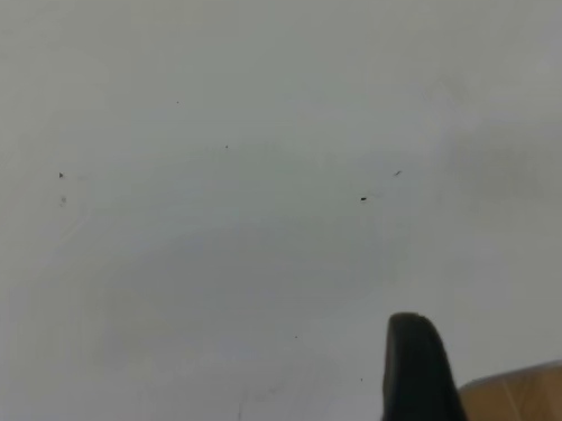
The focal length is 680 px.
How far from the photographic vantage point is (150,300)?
447 millimetres

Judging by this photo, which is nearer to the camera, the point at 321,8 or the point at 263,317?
the point at 263,317

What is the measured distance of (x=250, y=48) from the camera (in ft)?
1.74

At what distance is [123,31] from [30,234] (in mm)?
179

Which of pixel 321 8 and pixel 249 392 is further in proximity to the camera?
pixel 321 8

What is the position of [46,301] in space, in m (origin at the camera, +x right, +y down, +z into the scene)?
(-0.152, 0.059, 0.448)

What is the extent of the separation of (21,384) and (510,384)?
0.30 m

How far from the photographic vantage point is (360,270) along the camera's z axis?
1.489 feet

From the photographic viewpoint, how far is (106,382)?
0.43m

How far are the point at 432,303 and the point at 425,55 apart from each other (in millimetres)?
197

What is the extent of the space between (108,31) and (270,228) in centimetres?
21.3

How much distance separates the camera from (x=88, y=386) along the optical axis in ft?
1.39

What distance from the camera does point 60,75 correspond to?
20.61 inches

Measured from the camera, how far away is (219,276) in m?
0.45

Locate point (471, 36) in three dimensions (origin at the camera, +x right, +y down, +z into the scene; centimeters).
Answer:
(14.7, -13.5, 53.1)

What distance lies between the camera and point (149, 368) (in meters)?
0.43

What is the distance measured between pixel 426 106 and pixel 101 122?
0.784 feet

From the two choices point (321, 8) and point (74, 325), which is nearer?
point (74, 325)

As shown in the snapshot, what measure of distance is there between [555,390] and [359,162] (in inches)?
7.59

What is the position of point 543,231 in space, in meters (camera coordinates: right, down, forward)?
(0.176, 0.014, 0.463)

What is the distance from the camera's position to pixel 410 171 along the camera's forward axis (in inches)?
19.03
